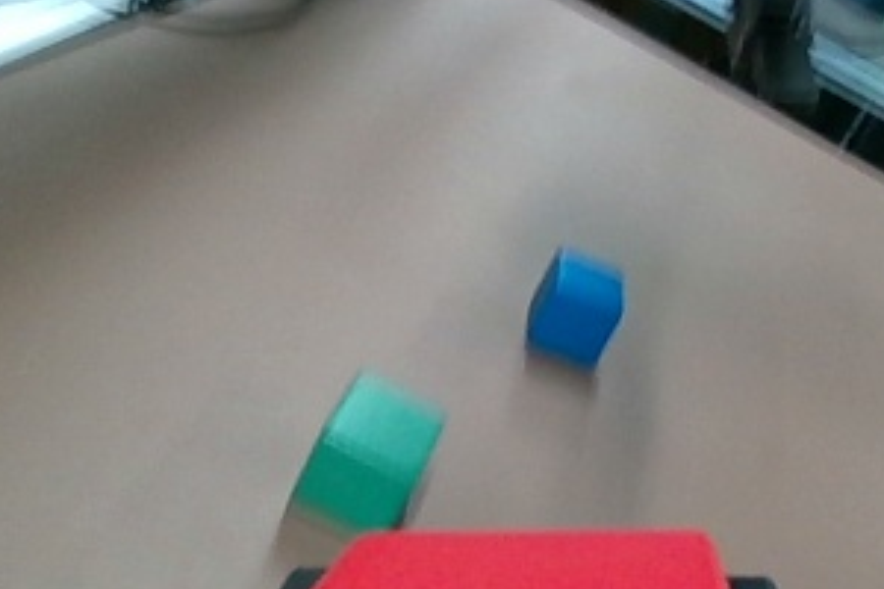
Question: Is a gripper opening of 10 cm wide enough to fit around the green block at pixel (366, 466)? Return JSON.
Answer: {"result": true}

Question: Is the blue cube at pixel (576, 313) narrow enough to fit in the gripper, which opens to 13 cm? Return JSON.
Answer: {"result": true}

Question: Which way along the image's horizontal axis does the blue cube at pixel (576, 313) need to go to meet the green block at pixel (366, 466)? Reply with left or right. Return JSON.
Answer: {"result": "left"}

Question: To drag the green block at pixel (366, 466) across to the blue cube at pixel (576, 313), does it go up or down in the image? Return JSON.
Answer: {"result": "up"}

